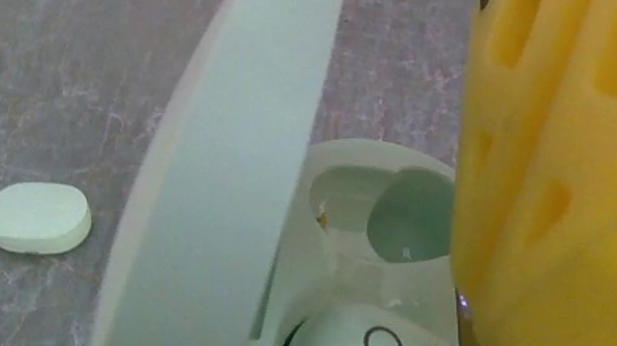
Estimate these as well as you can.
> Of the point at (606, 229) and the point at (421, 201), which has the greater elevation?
point at (606, 229)
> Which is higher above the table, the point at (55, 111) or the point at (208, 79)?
point at (208, 79)
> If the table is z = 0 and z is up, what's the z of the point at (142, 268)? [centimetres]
32.7
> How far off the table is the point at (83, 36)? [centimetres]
0.0
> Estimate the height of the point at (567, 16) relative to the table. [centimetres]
34.1
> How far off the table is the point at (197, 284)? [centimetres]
32.6
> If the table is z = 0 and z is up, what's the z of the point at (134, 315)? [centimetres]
32.4
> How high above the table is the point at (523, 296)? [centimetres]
33.4
